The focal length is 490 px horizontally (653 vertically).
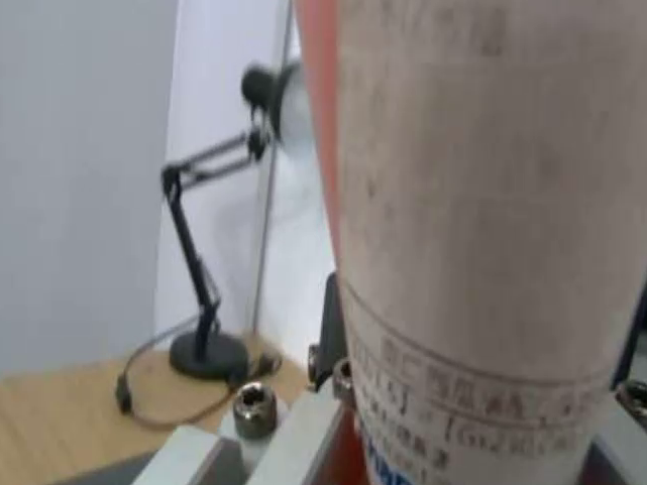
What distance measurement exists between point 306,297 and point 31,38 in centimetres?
70.5

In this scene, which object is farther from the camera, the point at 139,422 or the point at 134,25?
the point at 134,25

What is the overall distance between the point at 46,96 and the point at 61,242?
25.6cm

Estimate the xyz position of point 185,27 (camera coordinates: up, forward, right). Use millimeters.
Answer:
(404, 1271, -343)

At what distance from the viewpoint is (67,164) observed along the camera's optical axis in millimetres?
1185

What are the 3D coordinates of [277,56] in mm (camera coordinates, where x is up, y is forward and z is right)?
(281, 1010, -92)

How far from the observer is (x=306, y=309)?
96.9 cm

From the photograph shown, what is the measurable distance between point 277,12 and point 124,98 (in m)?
0.456

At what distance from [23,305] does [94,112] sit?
14.64 inches

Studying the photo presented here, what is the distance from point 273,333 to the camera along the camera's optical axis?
1.048 m

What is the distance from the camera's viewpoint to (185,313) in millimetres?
1274

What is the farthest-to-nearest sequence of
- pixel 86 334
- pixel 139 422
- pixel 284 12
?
1. pixel 86 334
2. pixel 284 12
3. pixel 139 422

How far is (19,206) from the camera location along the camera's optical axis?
1.136 m

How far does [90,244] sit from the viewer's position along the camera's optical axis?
1.261 m

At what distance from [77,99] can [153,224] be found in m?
0.304

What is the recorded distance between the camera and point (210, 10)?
1.189 meters

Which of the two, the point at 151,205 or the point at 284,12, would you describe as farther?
the point at 151,205

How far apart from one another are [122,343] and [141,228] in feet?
0.794

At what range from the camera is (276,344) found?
1040 millimetres

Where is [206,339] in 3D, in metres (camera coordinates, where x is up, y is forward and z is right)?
(-0.133, 0.917, -0.213)

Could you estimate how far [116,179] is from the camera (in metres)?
1.269

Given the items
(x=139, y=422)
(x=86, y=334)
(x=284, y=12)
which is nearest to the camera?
(x=139, y=422)

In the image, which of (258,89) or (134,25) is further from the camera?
(134,25)
